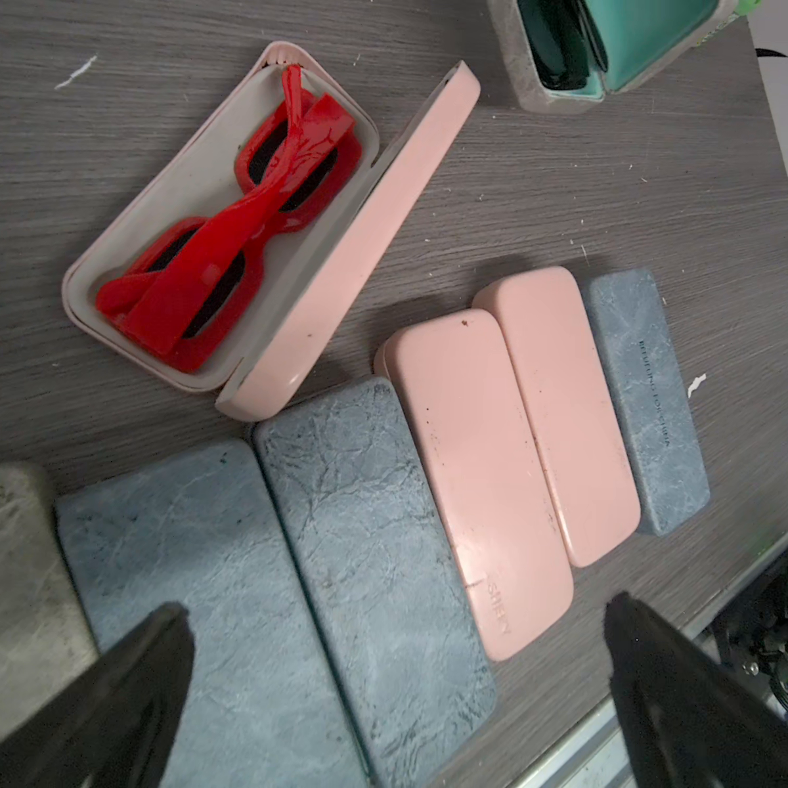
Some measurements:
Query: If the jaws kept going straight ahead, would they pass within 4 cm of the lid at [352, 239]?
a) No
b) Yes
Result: a
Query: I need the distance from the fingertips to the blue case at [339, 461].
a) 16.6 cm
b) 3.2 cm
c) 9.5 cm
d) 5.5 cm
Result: c
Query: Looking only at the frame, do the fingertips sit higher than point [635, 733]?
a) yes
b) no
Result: a
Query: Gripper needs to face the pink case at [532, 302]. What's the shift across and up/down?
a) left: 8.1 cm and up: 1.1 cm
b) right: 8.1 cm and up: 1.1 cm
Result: b
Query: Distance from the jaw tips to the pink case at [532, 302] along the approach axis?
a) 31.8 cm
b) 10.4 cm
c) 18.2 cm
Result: c
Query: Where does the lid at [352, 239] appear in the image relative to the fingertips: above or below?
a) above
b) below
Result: a
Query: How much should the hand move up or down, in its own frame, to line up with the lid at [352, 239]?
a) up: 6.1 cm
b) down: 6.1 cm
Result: a
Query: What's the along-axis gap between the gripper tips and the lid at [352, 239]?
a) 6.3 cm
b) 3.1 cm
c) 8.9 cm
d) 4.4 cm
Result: c
